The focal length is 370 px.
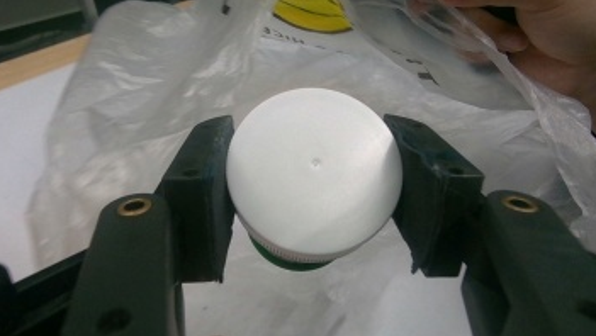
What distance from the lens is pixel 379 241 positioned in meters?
0.272

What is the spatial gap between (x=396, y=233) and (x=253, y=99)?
19.6cm

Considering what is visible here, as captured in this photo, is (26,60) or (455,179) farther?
(26,60)

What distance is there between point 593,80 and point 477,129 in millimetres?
139

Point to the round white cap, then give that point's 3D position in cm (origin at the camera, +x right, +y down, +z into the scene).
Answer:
(314, 165), at (0.4, -0.1, 9.5)

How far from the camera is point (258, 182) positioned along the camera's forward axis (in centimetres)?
9.4

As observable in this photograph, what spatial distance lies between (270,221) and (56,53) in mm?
488

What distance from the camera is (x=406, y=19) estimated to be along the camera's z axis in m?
0.218

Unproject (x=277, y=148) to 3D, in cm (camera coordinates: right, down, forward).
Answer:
(-0.5, -0.5, 9.6)

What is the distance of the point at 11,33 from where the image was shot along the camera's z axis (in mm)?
1433

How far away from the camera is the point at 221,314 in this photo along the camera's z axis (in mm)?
225

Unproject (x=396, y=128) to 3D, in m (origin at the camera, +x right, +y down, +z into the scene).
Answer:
(0.027, -0.011, 0.101)

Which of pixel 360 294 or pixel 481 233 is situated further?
pixel 360 294

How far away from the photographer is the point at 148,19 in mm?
295

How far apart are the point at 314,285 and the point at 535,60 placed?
7.60 inches

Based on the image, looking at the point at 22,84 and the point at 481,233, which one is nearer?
the point at 481,233

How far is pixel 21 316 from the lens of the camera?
0.202ft

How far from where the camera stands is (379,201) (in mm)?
93
